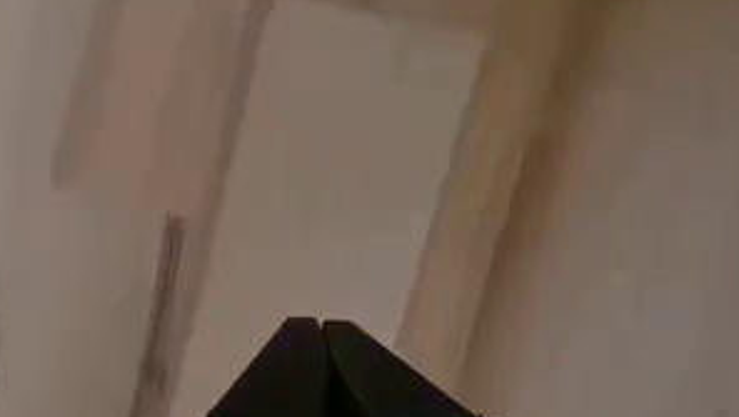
Input: Say the depth of the spot at (580, 71).
Output: ~6.1 inches
Input: Say the depth of the spot at (655, 131).
Output: ~6.2 inches
Input: Say the depth of the spot at (235, 118).
Output: ~6.4 inches
Input: Say the depth of the spot at (126, 295).
Output: ~6.9 inches
Input: Say the depth of the spot at (660, 348).
Output: ~6.5 inches
Input: Say the depth of the spot at (575, 370).
Output: ~6.6 inches
Input: If you stretched a string from the spot at (78, 1) straight to the spot at (126, 295), how long would it be?
Output: ~2.5 inches
Input: If I'm looking through this camera, how far away is the spot at (78, 1)?
Output: ~6.4 inches
